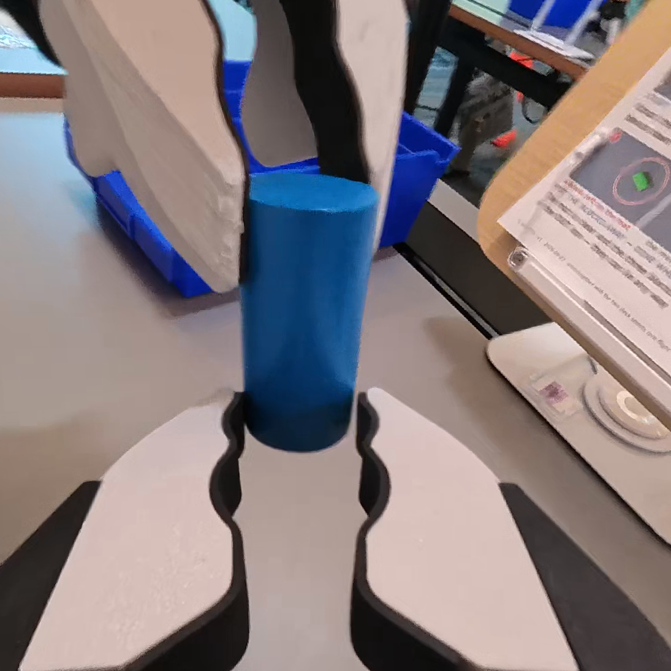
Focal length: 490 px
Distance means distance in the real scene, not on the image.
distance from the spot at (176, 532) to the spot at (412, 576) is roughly 3.9 centimeters
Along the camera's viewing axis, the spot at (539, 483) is 35.2 centimeters out.
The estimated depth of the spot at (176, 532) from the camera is 7.6 centimeters.
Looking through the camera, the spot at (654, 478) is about 37.9 centimeters away.
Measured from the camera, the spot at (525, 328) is 50.1 centimeters away.
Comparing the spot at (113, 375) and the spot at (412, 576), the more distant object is the spot at (113, 375).
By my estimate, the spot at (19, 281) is 37.6 centimeters from the camera.
